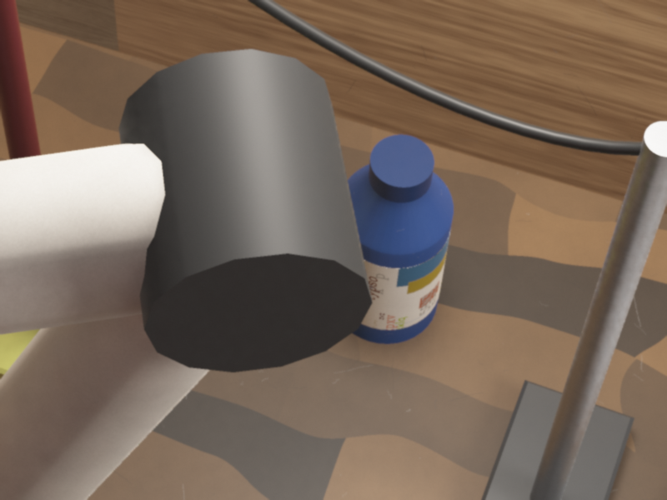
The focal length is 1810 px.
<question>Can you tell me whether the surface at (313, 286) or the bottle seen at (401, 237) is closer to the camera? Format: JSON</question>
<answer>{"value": "surface at (313, 286)"}</answer>
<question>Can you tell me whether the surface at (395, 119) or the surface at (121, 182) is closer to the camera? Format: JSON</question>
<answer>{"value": "surface at (121, 182)"}</answer>
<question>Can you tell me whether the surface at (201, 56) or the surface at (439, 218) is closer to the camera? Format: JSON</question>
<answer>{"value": "surface at (201, 56)"}</answer>
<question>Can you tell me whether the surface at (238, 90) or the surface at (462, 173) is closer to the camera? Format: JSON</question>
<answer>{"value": "surface at (238, 90)"}</answer>
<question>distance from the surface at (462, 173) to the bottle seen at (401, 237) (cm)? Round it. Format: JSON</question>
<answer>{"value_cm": 15}</answer>
